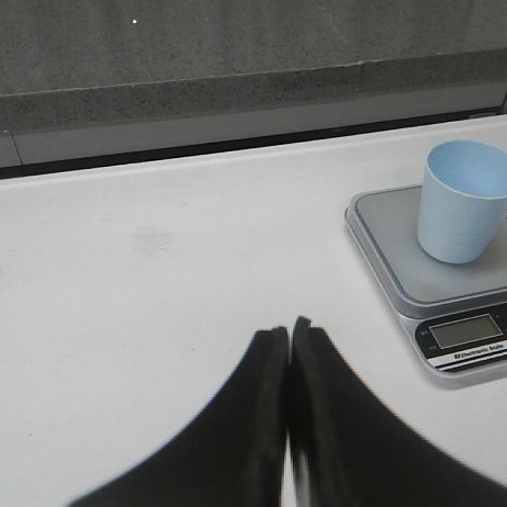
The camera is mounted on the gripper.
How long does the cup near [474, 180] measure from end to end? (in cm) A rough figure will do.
around 10 centimeters
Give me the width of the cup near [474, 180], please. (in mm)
around 65 millimeters
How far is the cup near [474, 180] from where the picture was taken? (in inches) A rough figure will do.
around 18 inches
